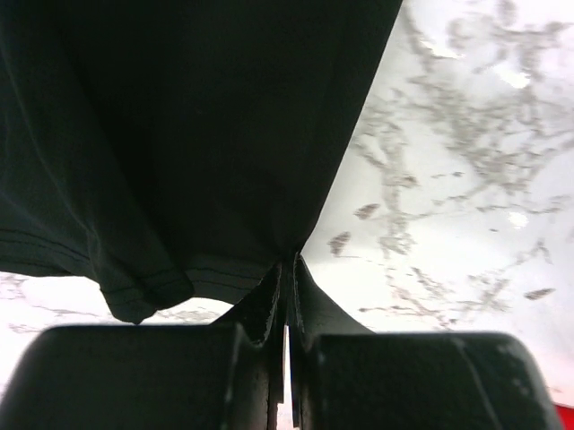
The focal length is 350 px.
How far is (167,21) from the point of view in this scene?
94 millimetres

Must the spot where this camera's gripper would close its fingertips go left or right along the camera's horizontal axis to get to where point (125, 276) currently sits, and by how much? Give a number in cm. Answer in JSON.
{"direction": "left", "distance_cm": 6.8}

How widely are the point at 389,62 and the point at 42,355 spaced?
0.312 feet

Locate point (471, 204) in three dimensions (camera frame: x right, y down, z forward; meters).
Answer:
(0.063, -0.004, 0.123)

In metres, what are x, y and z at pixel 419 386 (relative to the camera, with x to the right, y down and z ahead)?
(0.011, 0.015, 0.030)

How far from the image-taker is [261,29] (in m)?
0.09

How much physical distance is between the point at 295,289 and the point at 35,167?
0.11 meters

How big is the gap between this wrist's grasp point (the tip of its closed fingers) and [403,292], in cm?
5.6

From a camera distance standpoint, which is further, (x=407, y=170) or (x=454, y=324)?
(x=454, y=324)

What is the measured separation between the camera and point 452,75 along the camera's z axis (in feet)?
0.31

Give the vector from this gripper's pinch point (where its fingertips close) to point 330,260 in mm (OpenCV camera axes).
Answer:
(18, 0, 1)

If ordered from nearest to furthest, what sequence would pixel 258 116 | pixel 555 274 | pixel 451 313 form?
pixel 258 116
pixel 555 274
pixel 451 313

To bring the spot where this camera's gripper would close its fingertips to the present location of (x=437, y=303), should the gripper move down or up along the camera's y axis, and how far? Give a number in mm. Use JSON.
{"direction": "down", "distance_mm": 22}

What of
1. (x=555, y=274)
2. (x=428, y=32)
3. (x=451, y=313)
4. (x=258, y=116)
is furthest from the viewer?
(x=451, y=313)

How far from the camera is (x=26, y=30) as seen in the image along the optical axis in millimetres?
94

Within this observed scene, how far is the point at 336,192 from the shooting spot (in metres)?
0.12

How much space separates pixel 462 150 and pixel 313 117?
0.155ft

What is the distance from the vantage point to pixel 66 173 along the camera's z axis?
4.67 inches

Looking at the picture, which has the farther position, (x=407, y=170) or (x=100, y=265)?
(x=100, y=265)

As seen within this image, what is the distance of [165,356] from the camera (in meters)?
0.03

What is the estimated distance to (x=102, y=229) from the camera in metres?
0.13

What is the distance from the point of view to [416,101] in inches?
3.93

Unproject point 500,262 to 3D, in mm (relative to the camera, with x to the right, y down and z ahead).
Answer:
(84, 19, 141)

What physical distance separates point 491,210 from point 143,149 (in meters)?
0.12

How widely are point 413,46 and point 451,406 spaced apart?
0.286ft

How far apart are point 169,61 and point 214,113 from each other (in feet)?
0.06
